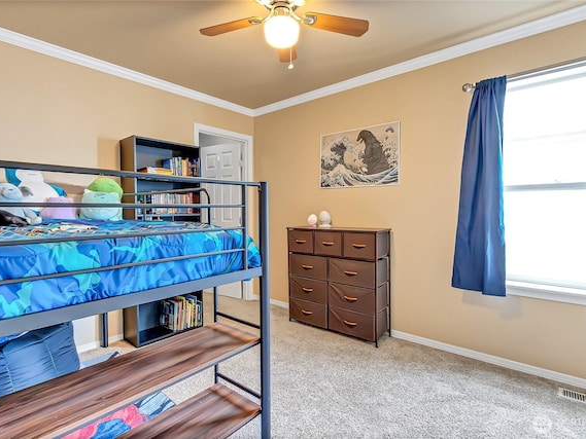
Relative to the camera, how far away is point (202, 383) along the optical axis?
7.14 feet

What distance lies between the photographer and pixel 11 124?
7.57 ft

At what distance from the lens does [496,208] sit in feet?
7.42

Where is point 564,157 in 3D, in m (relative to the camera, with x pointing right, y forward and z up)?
(1.93, 2.17, 0.44)

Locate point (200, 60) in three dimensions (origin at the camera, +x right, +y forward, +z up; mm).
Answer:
(-795, 2677, 1370)

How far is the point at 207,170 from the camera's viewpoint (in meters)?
4.42

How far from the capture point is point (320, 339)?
286 cm

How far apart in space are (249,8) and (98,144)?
1.77m

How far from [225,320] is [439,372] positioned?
213 centimetres

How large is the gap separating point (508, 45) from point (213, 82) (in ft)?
8.39

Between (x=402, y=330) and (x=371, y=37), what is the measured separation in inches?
98.8

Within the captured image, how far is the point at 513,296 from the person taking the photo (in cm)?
231

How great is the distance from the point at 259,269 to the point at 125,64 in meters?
2.40

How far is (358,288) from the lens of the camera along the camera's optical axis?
2780 millimetres

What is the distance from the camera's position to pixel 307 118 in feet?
11.6

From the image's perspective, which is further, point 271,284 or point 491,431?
point 271,284

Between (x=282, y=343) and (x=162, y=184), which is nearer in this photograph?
(x=282, y=343)

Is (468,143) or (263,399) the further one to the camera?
(468,143)

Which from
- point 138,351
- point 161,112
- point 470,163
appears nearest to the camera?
point 138,351

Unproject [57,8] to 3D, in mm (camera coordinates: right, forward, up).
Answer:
(-1490, 1985, 1334)

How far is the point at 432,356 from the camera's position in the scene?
253cm

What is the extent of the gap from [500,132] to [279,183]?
2318mm

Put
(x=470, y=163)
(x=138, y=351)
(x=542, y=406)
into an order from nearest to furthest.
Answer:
(x=138, y=351)
(x=542, y=406)
(x=470, y=163)
